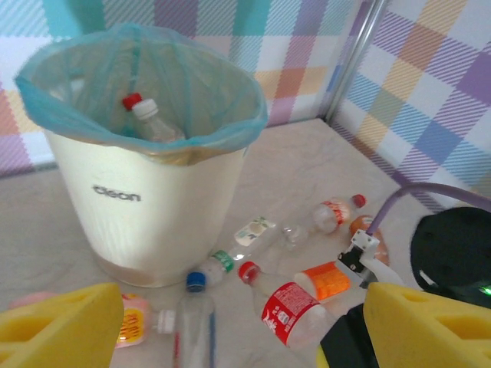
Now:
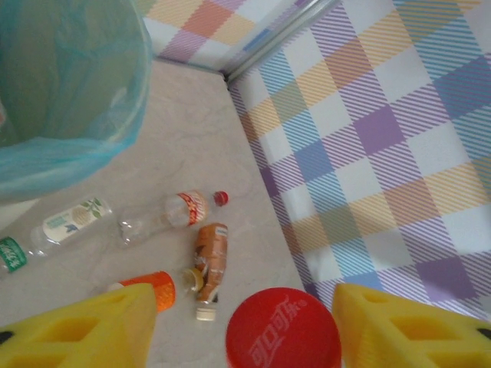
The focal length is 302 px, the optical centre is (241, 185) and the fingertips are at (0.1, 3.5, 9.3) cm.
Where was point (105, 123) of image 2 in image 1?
[250, 115]
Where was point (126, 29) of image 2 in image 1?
[242, 82]
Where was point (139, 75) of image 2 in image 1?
[258, 98]
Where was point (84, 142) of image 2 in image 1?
[245, 120]
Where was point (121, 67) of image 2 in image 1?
[247, 100]
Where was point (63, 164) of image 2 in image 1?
[239, 130]
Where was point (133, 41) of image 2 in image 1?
[248, 84]
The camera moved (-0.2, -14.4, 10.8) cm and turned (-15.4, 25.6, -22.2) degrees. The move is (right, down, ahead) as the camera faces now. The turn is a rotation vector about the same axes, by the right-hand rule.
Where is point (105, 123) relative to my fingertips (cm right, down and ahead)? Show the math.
Same point in image 1: (250, 115)
Lens distortion: small
Without the rotation = (250, 115) rotated by (15.4, -25.6, 22.2) degrees = (154, -5)
Parallax in y = -5 - 123 = -128 px
Pixels from centre = -5 - 185 = -190 px
Depth = (focal length × move down - pixels from centre × move ahead) / parallax = (302 × (-14.4) - (-190) × 10.8) / (-128) = (-4348.8 - (-2052)) / (-128) = -2296.8 / (-128) = 17.9 cm
Right of the camera = (x - centre x) × depth / focal length = (105 - 241) × 17.9 / 302 = -8.1 cm
Down from the camera = (y - centre y) × depth / focal length = (123 - 185) × 17.9 / 302 = -3.7 cm
Offset = (right, down, depth) - fingertips = (-8.1, -3.7, 17.9) - (0.1, 3.5, 9.3) = (-8.2, -7.2, 8.6) cm
Between the fingers? no
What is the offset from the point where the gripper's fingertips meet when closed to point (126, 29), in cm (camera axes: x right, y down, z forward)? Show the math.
Same point in image 1: (242, 82)
Lens distortion: small
Without the rotation = (242, 82) rotated by (15.4, -25.6, 22.2) degrees = (159, -52)
Parallax in y = -52 - 29 = -81 px
Pixels from centre = -52 - 185 = -237 px
Depth = (focal length × move down - pixels from centre × move ahead) / parallax = (302 × (-14.4) - (-237) × 10.8) / (-81) = (-4348.8 - (-2559.6)) / (-81) = -1789.2 / (-81) = 22.1 cm
Right of the camera = (x - centre x) × depth / focal length = (126 - 241) × 22.1 / 302 = -8.4 cm
Down from the camera = (y - centre y) × depth / focal length = (29 - 185) × 22.1 / 302 = -11.4 cm
Offset = (right, down, depth) - fingertips = (-8.4, -11.4, 22.1) - (0.1, 3.5, 9.3) = (-8.5, -14.9, 12.8) cm
Between the fingers? no
